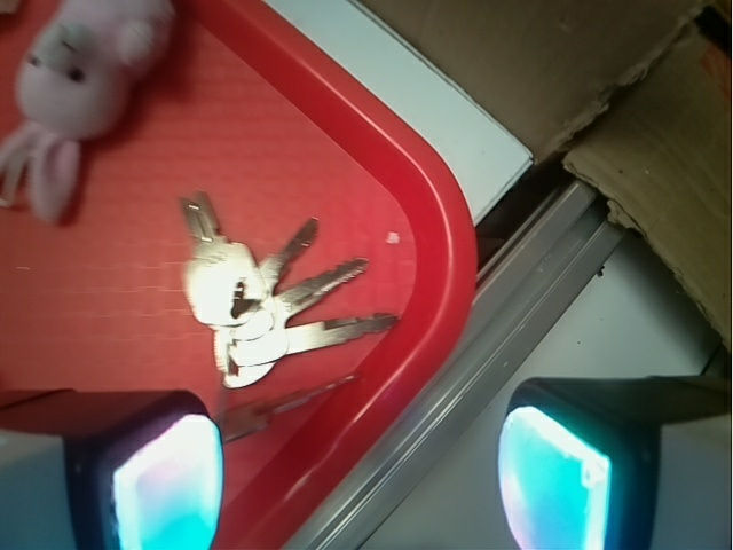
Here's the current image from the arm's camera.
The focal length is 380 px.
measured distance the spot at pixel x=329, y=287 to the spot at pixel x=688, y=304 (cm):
17.4
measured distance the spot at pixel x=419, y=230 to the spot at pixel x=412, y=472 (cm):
8.3
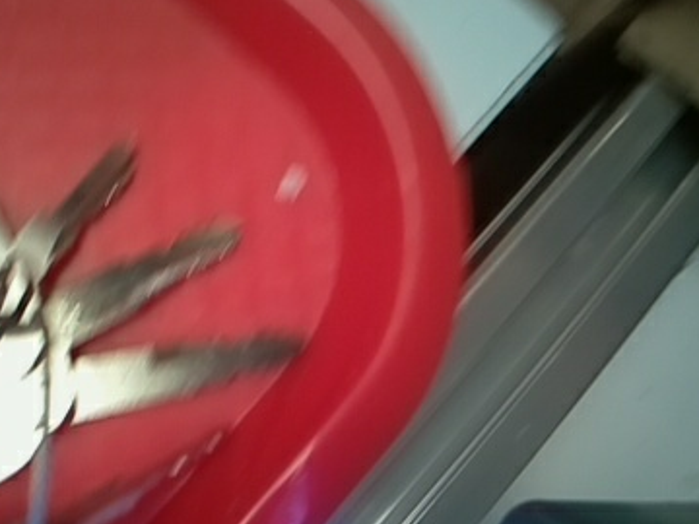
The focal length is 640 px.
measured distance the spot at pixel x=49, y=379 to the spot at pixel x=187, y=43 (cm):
6.6
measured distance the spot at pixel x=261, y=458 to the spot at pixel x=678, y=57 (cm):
11.2
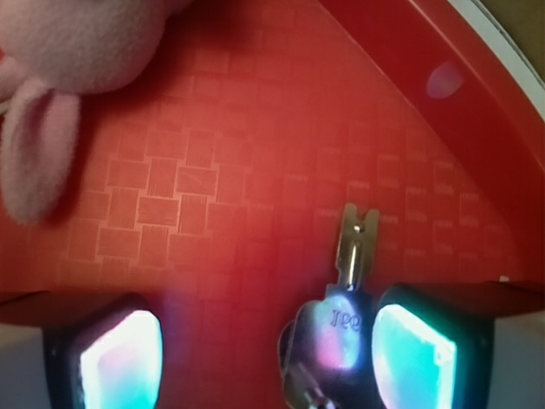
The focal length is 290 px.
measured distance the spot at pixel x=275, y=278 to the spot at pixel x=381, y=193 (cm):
3.5
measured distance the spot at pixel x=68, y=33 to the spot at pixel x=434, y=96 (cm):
8.4
